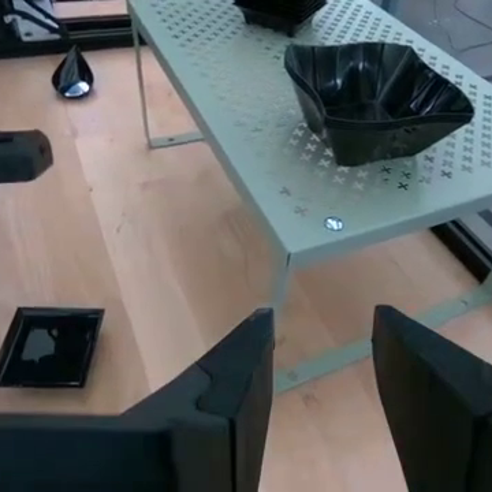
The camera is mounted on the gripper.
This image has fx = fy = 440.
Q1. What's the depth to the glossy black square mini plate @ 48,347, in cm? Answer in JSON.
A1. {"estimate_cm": 31.6}

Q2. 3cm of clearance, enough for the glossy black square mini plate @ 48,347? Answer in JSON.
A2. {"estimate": false}

